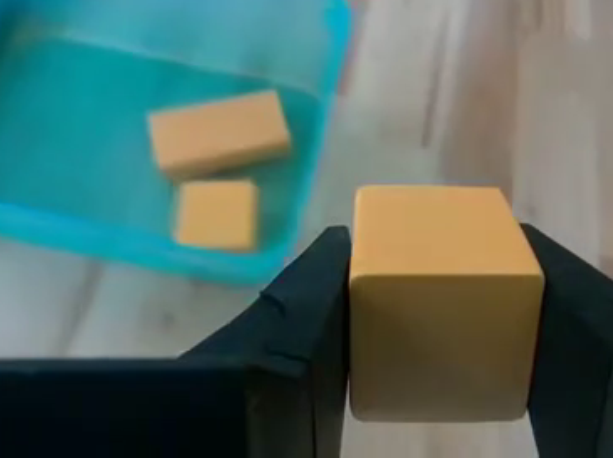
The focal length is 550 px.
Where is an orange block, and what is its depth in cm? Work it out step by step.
Position in the image: (227, 133)
Edges: (153, 149), (286, 123)
Size in pixels = √((286 - 153)² + (149 - 123)²) = 136 px
True size ≈ 6.2 cm
Depth = focal length × true size / size in pixels = 550 × 6.2 / 136 = 25.1 cm
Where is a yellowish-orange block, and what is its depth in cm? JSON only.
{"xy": [447, 282], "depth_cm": 8.2}
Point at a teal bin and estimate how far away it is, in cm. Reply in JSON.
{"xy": [36, 32], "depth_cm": 28.2}
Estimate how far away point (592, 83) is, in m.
0.313
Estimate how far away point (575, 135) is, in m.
0.294
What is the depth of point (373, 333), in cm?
8.4
